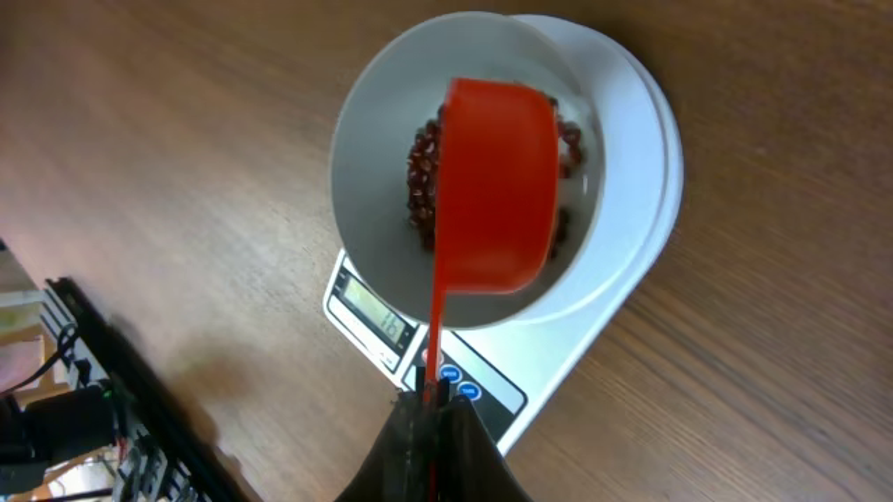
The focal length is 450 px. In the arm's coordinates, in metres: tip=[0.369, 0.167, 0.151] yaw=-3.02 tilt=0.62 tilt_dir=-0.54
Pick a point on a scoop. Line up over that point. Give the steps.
Scoop: pixel (497, 173)
Where the gripper would land: (584, 309)
Offset right in the picture ~ 0.006 m, ignoring height (the point only appears left of the landing spot because of the viewpoint)
Offset up in the picture ~ 0.052 m
Picture right, in the arm's axes = (cos(yaw), sin(yaw)) = (cos(-3.02), sin(-3.02)) = (-0.993, -0.121)
Picture up, in the arm's axes = (-sin(yaw), cos(yaw)) = (0.121, -0.993)
Move = offset right * picture right + offset up * picture up = 0.006 * (-0.993, -0.121) + 0.052 * (0.121, -0.993) = (0.000, -0.052) m
New position = tip + move = (0.369, 0.167) + (0.000, -0.052) = (0.369, 0.115) m
Distance to move = sqrt(0.000**2 + (-0.052)**2) = 0.052 m
Lined up before moving (within 0.02 m)? 0.052 >= 0.02, so no
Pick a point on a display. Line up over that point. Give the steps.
Display: pixel (385, 322)
Where the gripper would land: (584, 309)
Offset right in the picture ~ -0.121 m
Offset up in the picture ~ -0.021 m
Picture right, in the arm's axes = (cos(yaw), sin(yaw)) = (cos(-3.02), sin(-3.02)) = (-0.993, -0.121)
Picture up, in the arm's axes = (-sin(yaw), cos(yaw)) = (0.121, -0.993)
Move = offset right * picture right + offset up * picture up = -0.121 * (-0.993, -0.121) + (-0.021) * (0.121, -0.993) = (0.118, 0.035) m
New position = tip + move = (0.369, 0.167) + (0.118, 0.035) = (0.487, 0.202) m
Distance to move = sqrt(0.118**2 + 0.035**2) = 0.123 m
Lined up before moving (within 0.02 m)? 0.123 >= 0.02, so no
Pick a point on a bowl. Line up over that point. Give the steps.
Bowl: pixel (466, 43)
Where the gripper would land: (584, 309)
Offset right in the picture ~ -0.038 m
Offset up in the picture ~ 0.111 m
Picture right, in the arm's axes = (cos(yaw), sin(yaw)) = (cos(-3.02), sin(-3.02)) = (-0.993, -0.121)
Picture up, in the arm's axes = (-sin(yaw), cos(yaw)) = (0.121, -0.993)
Move = offset right * picture right + offset up * picture up = -0.038 * (-0.993, -0.121) + 0.111 * (0.121, -0.993) = (0.051, -0.106) m
New position = tip + move = (0.369, 0.167) + (0.051, -0.106) = (0.420, 0.061) m
Distance to move = sqrt(0.051**2 + (-0.106)**2) = 0.118 m
Lined up before moving (within 0.02 m)? 0.118 >= 0.02, so no
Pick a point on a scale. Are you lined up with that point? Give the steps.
Scale: pixel (509, 360)
Where the gripper would land: (584, 309)
Offset right in the picture ~ -0.038 m
Offset up in the picture ~ -0.031 m
Picture right, in the arm's axes = (cos(yaw), sin(yaw)) = (cos(-3.02), sin(-3.02)) = (-0.993, -0.121)
Picture up, in the arm's axes = (-sin(yaw), cos(yaw)) = (0.121, -0.993)
Move = offset right * picture right + offset up * picture up = -0.038 * (-0.993, -0.121) + (-0.031) * (0.121, -0.993) = (0.034, 0.035) m
New position = tip + move = (0.369, 0.167) + (0.034, 0.035) = (0.403, 0.202) m
Distance to move = sqrt(0.034**2 + 0.035**2) = 0.049 m
Lined up (within 0.02 m)? 0.049 >= 0.02, so no
